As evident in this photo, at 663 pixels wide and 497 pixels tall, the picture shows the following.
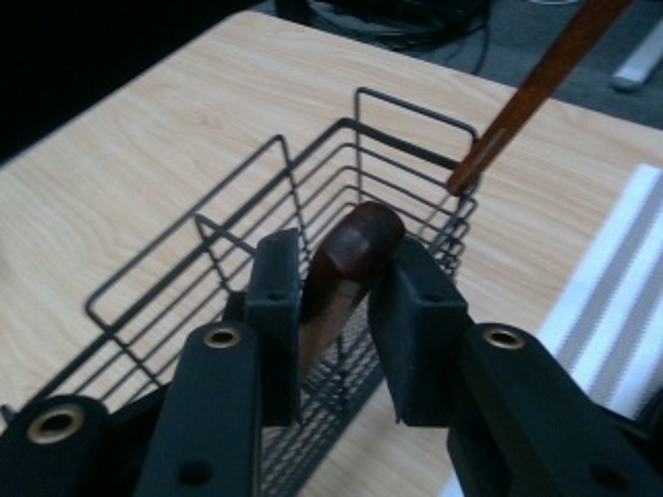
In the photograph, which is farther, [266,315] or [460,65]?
[460,65]

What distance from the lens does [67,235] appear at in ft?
1.25

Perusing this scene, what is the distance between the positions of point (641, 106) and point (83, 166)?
4.915ft

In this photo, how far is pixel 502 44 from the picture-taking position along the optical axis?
64.05 inches

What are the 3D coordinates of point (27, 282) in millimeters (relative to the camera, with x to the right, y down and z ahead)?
(-253, 29, 353)

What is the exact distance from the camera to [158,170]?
1.387 feet

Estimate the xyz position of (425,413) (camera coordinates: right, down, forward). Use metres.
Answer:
(0.016, 0.029, 0.081)

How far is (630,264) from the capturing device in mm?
324

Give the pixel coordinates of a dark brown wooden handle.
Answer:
[351,253]

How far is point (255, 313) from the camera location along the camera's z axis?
73 millimetres

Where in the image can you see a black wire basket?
[289,195]

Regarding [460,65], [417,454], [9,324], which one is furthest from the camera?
[460,65]

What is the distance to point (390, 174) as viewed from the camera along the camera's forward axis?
395 mm

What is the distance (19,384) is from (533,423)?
0.35m

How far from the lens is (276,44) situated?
1.785ft

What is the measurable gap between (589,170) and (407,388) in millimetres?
366

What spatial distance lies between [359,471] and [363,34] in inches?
67.60

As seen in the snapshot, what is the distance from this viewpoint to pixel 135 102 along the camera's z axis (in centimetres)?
49.8

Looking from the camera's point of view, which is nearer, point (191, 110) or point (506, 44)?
point (191, 110)
